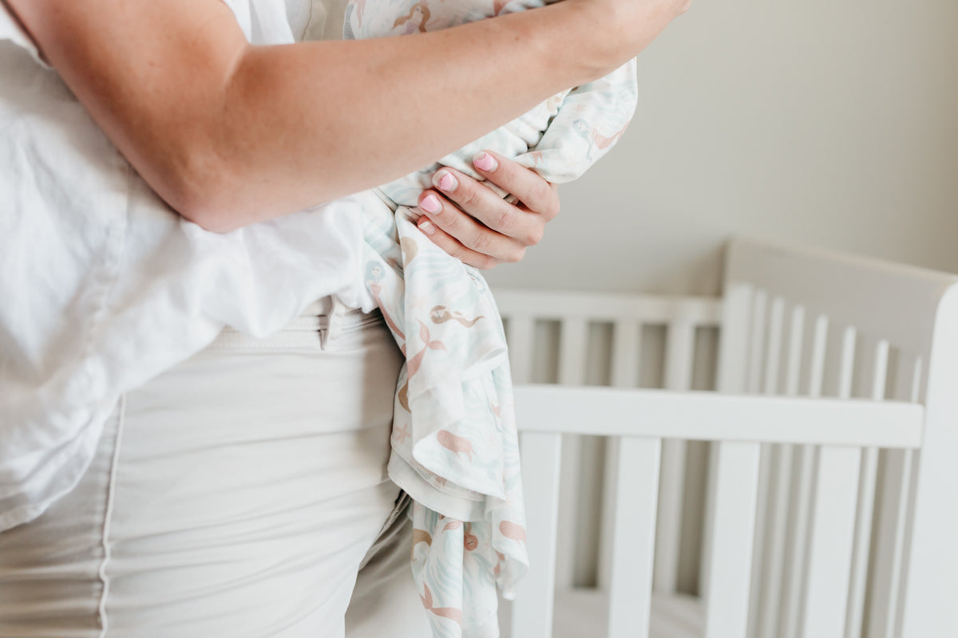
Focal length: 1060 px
Operator: How far should the jaws open to grab the crib slat at (672,461)?
[1] 0.02 meters
[2] 0.04 meters
Robot: [2]
Operator: The crib top rail at (719,416) or the crib slat at (672,461): which one is farther away from the camera?
[1] the crib slat
[2] the crib top rail
Robot: [1]
Operator: Distance from the crib top rail at (719,416) to the crib slat at (672,461)?
[1] 0.86 meters
[2] 1.77 meters
Robot: [1]
